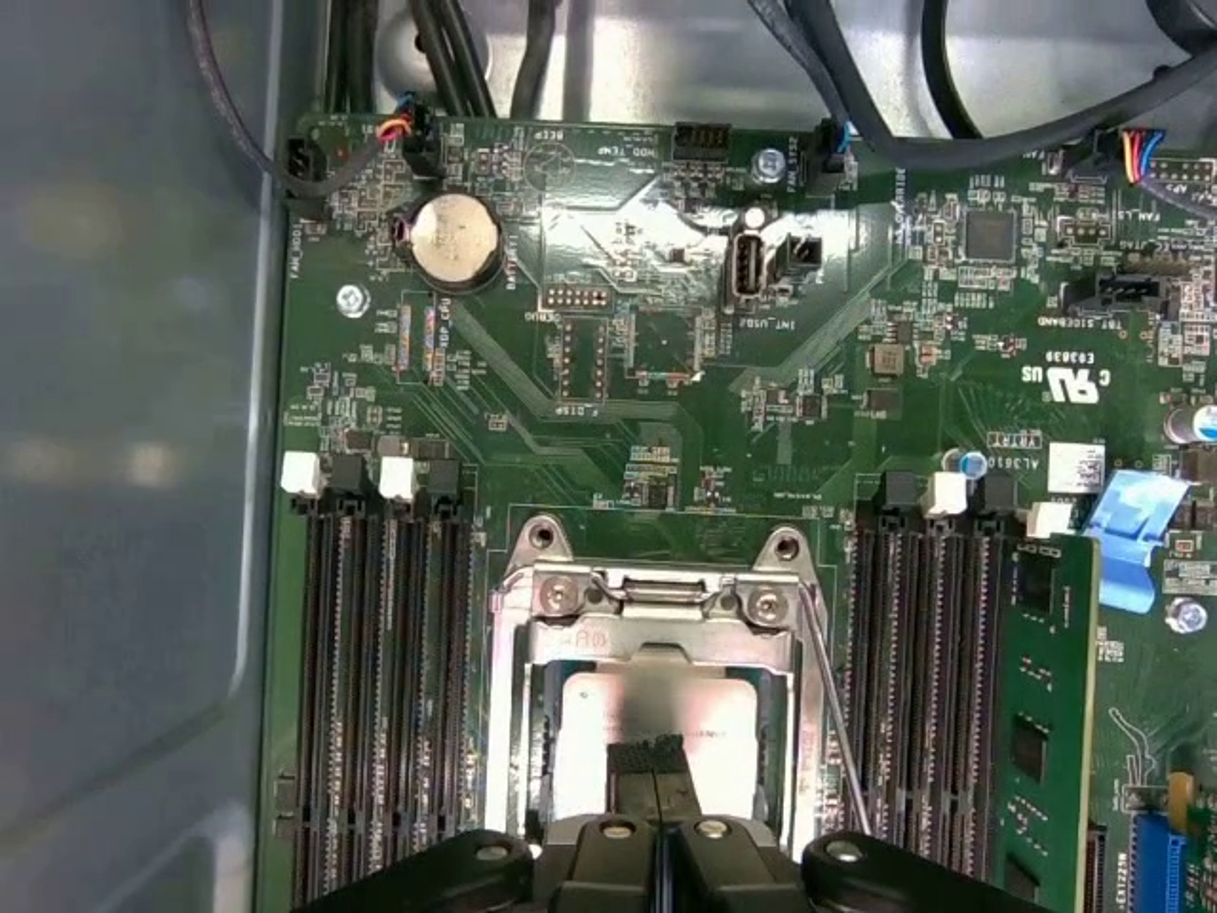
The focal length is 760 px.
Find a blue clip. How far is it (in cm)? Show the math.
Pixel: (1134, 512)
Opposite edges: (1106, 606), (1146, 473)
Apparent size = √((1146 - 1106)² + (606 - 473)²) = 139 px
Actual size ≈ 3.1 cm
Distance from the camera = focal length × actual size / apparent size = 760 × 3.1 / 139 = 16.9 cm
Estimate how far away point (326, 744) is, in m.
0.17
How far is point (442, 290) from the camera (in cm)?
17.3
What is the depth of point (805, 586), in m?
0.17
